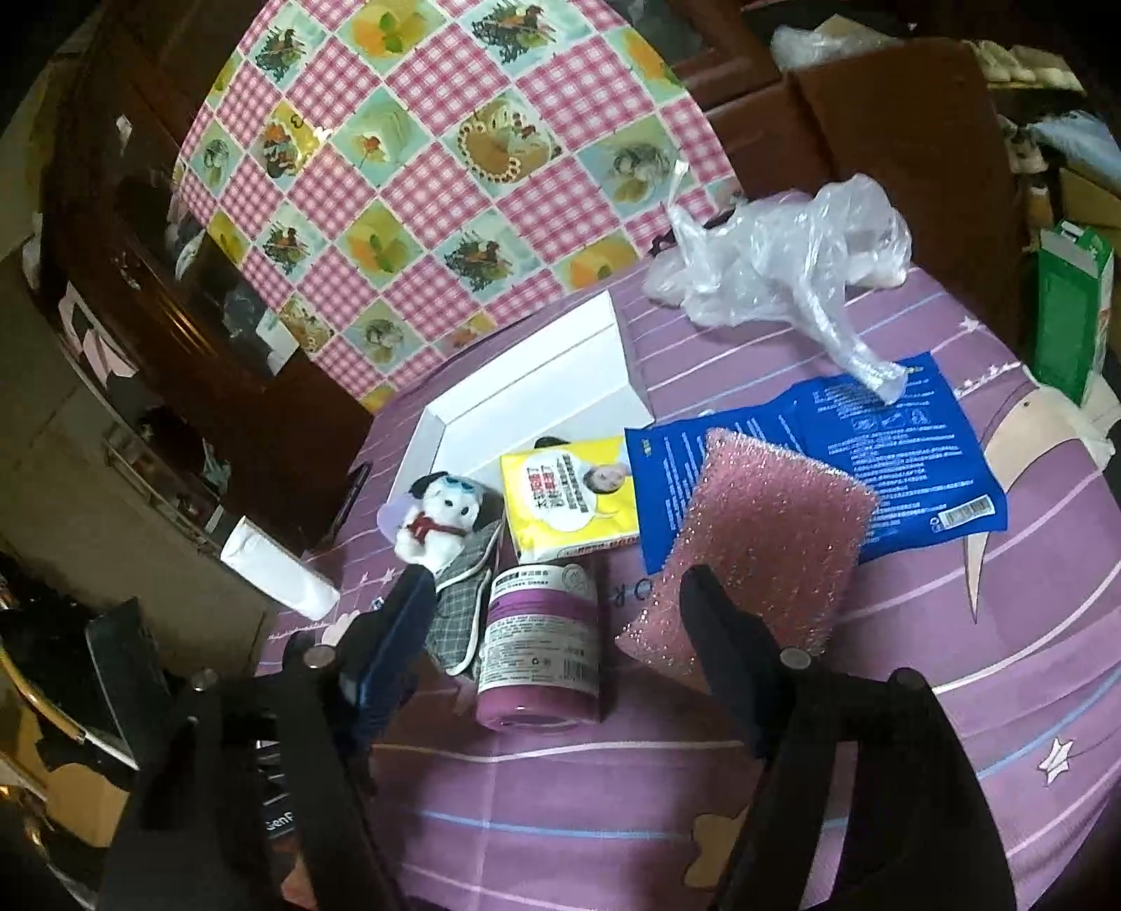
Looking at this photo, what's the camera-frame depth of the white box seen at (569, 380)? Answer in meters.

0.418m

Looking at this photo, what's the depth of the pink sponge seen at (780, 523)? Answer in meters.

0.150m

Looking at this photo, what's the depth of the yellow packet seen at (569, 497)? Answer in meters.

0.209m

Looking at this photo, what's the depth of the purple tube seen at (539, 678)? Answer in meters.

0.159m

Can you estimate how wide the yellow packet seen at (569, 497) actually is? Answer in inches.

2.6in

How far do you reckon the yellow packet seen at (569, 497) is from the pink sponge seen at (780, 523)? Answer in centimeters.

10.0cm

